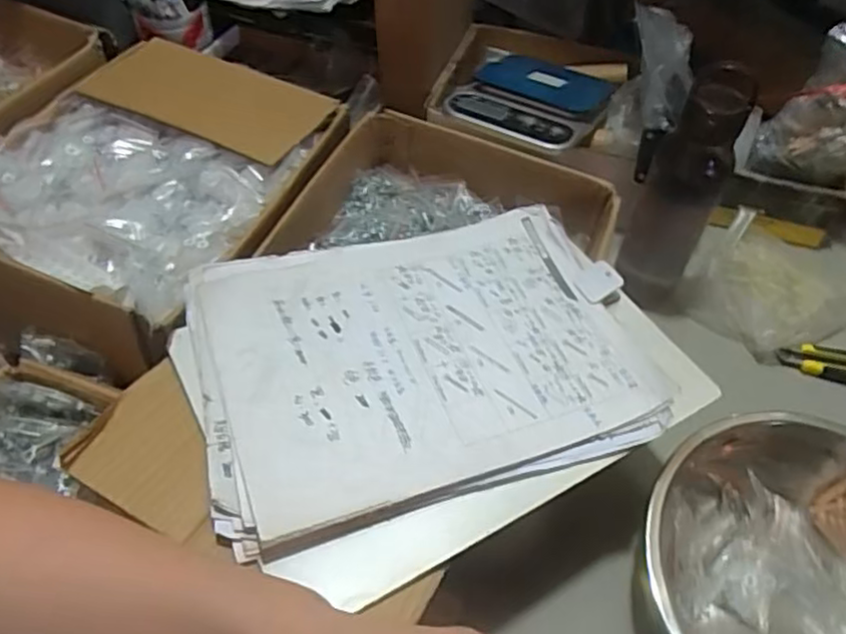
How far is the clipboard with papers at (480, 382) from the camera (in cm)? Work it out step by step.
Opposite edges: (215, 532), (623, 284)
True size ≈ 33.4 cm
Size in the image = √((623 − 215)² + (532 − 284)²) = 477 px
Focal length ≈ 660 px
Distance = focal length × true size / size in the image = 660 × 33.4 / 477 = 46.2 cm
